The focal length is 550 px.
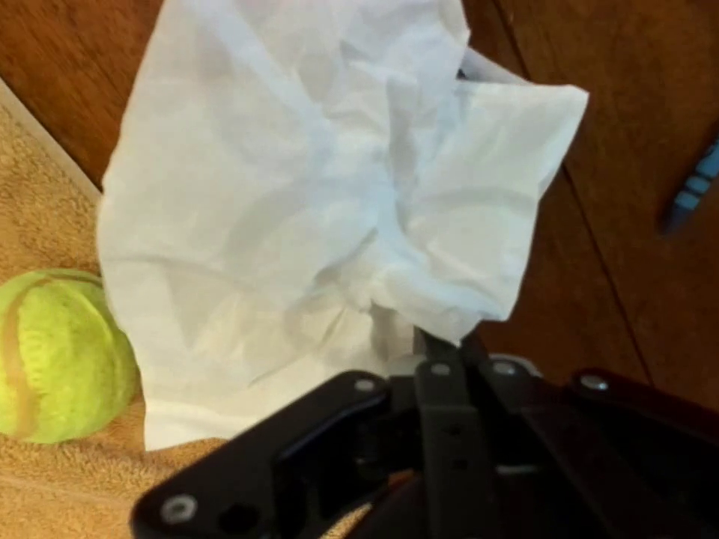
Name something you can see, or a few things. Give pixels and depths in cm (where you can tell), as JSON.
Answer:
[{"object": "napkin", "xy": [267, 194]}, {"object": "table", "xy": [671, 315], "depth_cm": 24.1}]

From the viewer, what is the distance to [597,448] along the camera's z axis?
9.3cm

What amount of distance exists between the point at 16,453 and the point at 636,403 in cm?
25.8

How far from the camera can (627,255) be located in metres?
0.229

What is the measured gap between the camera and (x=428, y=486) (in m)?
0.083

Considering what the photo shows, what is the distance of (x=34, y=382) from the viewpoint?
175 millimetres

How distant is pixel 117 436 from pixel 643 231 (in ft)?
0.802

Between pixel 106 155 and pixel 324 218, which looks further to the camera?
pixel 106 155

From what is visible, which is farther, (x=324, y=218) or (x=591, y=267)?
(x=591, y=267)

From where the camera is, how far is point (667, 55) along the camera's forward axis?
198mm

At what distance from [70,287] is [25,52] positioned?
0.283 ft

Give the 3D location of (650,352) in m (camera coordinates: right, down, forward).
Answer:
(0.129, 0.037, 0.248)

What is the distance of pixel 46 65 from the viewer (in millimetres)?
196

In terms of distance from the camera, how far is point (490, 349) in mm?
246

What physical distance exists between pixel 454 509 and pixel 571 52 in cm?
17.6

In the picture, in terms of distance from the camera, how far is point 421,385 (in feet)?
0.400

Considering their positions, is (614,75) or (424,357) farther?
(614,75)

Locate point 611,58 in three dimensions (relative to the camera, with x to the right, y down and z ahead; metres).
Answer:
(0.089, -0.075, 0.199)
